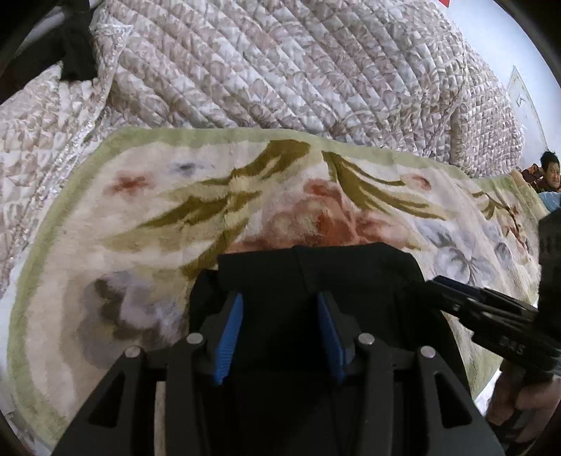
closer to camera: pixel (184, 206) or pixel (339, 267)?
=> pixel (339, 267)
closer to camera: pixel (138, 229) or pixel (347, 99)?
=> pixel (138, 229)
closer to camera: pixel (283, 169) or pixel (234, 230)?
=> pixel (234, 230)
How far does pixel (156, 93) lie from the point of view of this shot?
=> 28.0 centimetres
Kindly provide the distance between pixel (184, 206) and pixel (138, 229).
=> 5.4 centimetres
